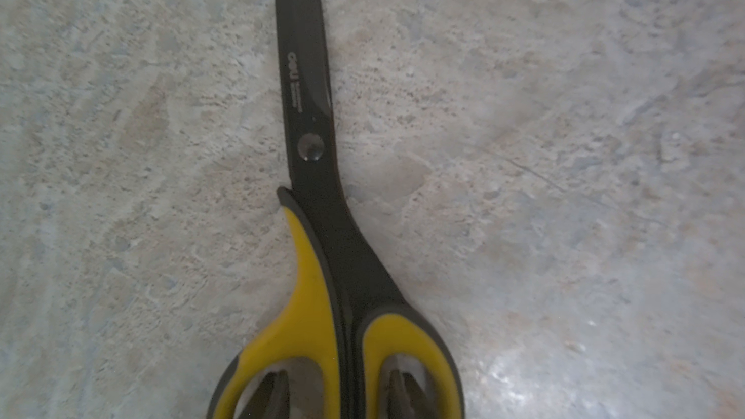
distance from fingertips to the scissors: 19 mm
